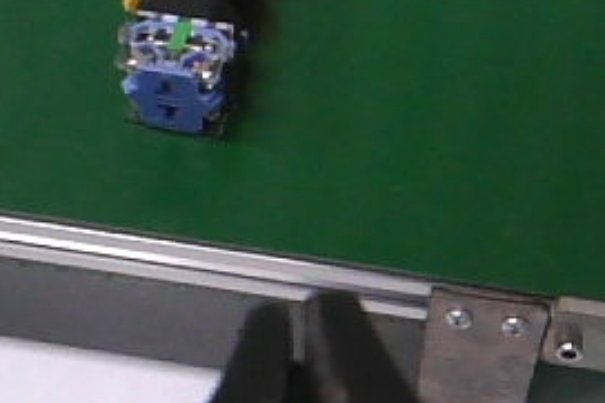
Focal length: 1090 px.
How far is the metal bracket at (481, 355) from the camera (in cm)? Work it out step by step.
Physical size ≈ 3.2 cm
Opposite edges: (424, 346), (534, 364)
Size in the image = √((534 - 424)² + (364 - 346)²) = 111 px
Depth = focal length · physical size / size in the image = 1090 · 3.2 / 111 = 31.4 cm
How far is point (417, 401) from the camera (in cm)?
9.0
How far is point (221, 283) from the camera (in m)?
0.323
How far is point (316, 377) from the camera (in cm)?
9.4
